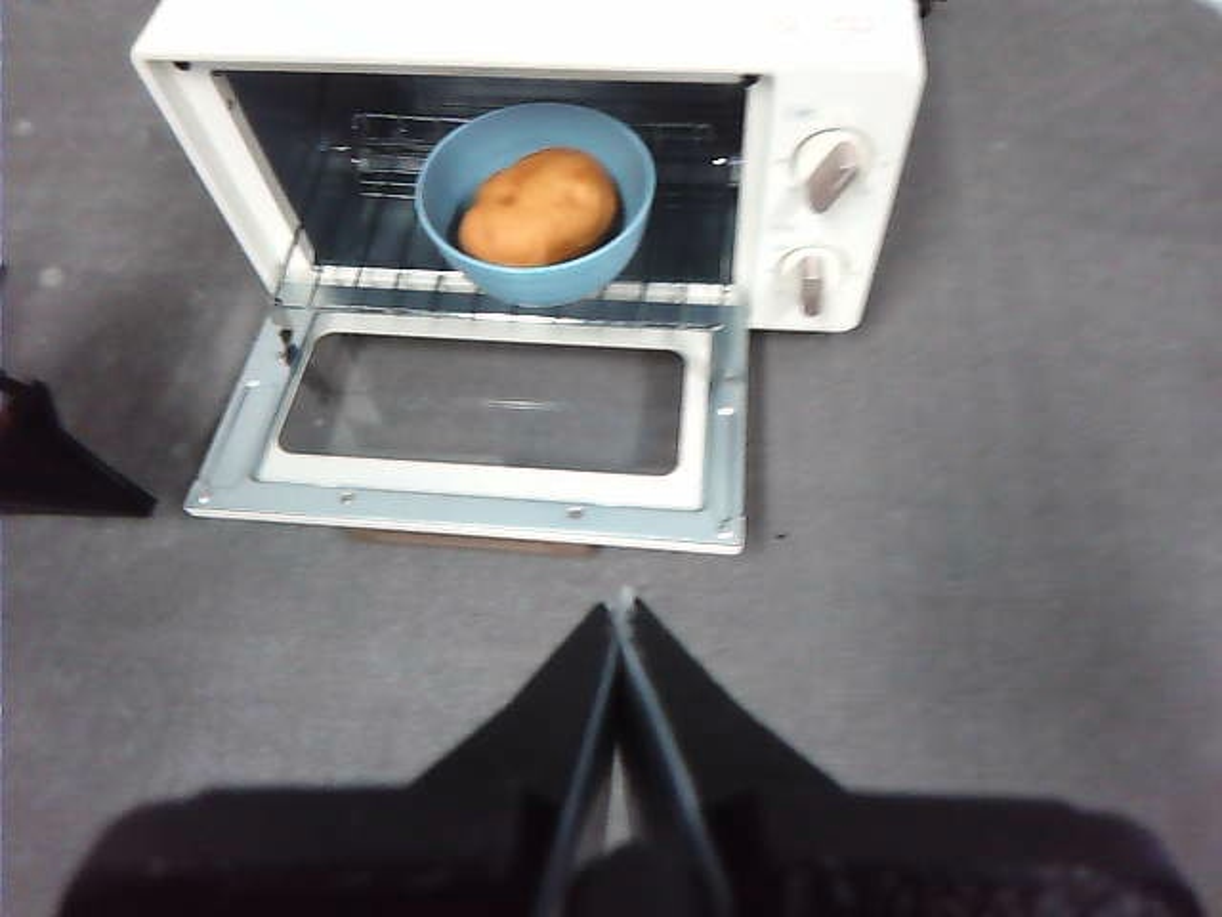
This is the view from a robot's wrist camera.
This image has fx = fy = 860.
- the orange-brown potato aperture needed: 56 mm.
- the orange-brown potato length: 86 mm.
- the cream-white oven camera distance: 369 mm.
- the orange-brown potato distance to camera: 424 mm.
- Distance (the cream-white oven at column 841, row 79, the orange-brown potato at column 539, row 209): 150 mm.
